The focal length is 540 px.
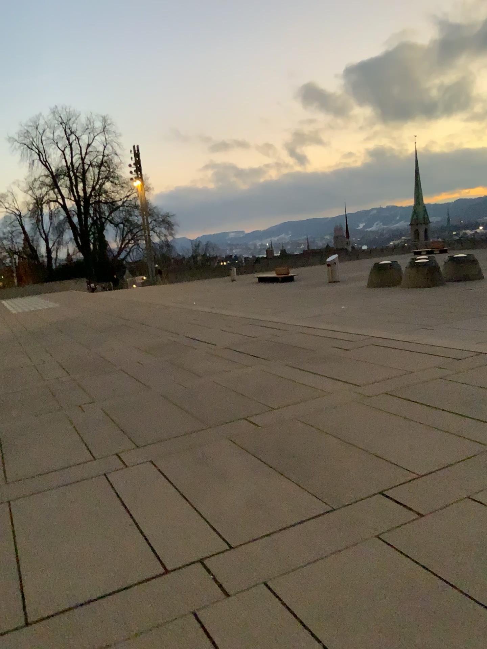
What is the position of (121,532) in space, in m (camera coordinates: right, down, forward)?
(-0.78, 1.39, 3.48)

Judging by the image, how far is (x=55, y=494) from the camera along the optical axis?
413 cm

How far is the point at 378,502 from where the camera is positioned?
3492 millimetres

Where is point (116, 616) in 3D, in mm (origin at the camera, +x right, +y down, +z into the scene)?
(-623, 1482, 2676)

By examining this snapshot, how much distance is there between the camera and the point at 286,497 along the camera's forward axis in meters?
3.71

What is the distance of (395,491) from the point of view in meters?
3.59

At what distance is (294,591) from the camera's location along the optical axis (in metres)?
2.70

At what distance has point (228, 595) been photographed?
273 centimetres

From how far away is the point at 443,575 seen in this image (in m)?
2.69

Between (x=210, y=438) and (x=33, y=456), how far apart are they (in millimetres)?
1633

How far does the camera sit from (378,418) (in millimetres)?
4965

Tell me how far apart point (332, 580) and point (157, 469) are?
6.69ft

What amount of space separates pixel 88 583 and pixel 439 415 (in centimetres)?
322

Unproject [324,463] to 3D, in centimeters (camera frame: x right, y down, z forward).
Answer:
(64, 113, 417)

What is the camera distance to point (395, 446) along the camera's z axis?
4.32 metres
